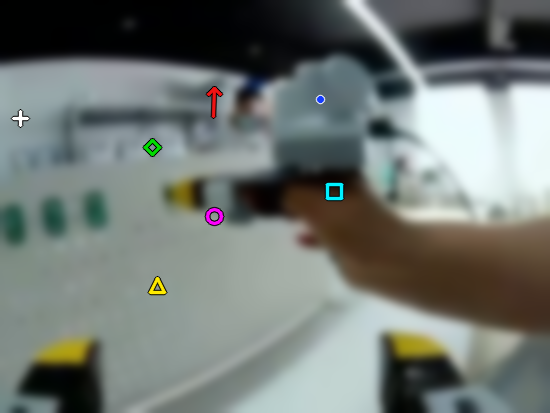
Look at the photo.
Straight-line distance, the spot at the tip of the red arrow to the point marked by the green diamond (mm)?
1126 mm

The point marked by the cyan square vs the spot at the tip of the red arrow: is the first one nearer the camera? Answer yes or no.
Yes

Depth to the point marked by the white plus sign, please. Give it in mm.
1566 mm

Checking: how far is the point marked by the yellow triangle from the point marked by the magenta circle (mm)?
131 mm

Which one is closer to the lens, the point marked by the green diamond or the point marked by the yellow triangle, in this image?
The point marked by the yellow triangle

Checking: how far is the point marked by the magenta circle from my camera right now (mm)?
389 mm

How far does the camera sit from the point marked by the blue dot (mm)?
158 mm

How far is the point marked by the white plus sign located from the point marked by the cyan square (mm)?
2888 mm

